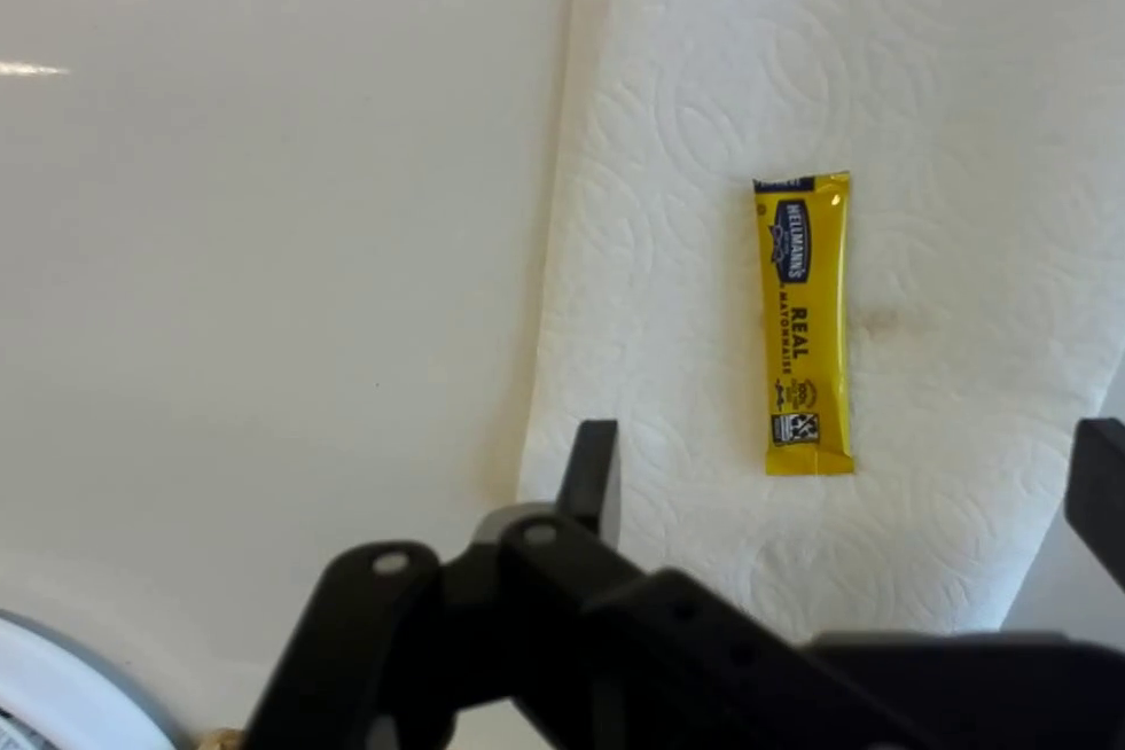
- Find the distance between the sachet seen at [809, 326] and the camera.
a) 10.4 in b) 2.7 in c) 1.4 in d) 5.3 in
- a
